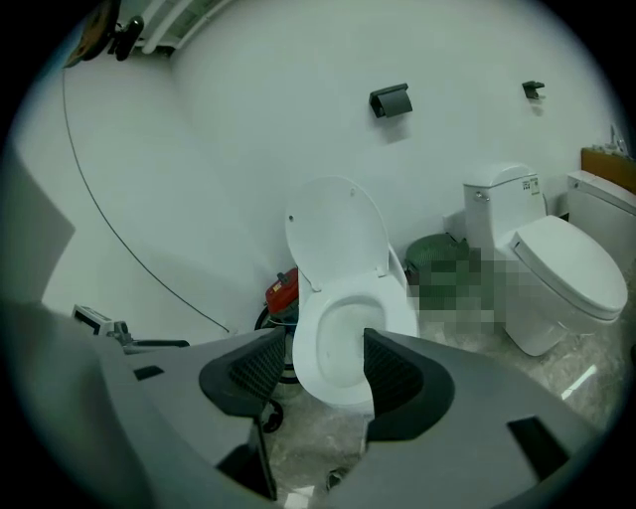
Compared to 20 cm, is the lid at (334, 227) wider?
yes
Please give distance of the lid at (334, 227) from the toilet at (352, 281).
21.7 cm
